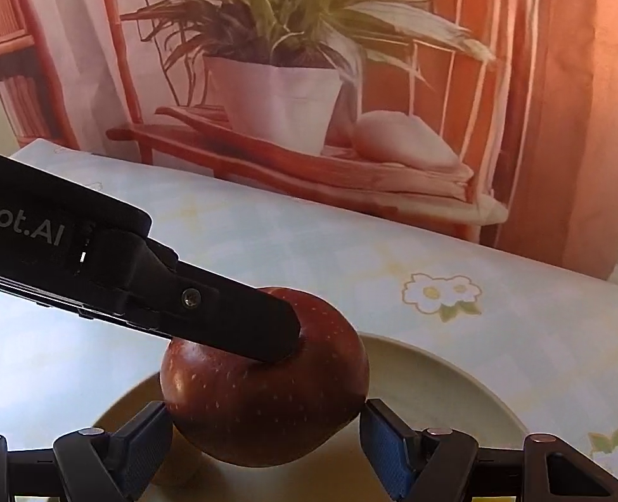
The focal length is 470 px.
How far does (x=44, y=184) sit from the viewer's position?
7.0cm

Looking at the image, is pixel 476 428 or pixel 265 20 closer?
pixel 476 428

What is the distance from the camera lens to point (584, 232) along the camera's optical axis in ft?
1.192

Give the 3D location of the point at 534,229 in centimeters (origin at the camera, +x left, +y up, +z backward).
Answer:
(-19.7, 2.2, -38.3)

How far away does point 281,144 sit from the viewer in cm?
44.3

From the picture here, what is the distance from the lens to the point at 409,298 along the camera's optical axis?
26.0cm

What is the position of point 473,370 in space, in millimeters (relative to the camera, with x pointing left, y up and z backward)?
(-81, -57, -219)

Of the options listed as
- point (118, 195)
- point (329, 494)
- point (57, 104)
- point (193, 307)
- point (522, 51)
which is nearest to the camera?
point (193, 307)

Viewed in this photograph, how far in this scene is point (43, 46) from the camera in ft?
1.657

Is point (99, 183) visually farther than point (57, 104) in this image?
No

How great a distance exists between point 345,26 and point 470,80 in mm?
102

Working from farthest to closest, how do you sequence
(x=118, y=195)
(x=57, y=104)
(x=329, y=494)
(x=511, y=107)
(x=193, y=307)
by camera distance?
(x=57, y=104), (x=118, y=195), (x=511, y=107), (x=329, y=494), (x=193, y=307)

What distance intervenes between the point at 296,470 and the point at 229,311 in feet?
0.326

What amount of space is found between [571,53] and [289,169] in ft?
0.905

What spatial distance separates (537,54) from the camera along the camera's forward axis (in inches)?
11.41

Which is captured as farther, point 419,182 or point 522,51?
point 419,182

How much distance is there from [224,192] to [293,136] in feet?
0.332

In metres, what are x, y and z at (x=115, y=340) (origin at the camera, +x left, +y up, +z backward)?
(0.107, -0.049, -0.245)

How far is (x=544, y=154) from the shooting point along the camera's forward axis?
337 mm

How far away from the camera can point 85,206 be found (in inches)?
2.97

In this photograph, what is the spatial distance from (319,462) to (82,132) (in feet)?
1.834

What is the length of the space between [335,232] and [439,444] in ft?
0.752

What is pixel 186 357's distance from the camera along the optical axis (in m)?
0.121
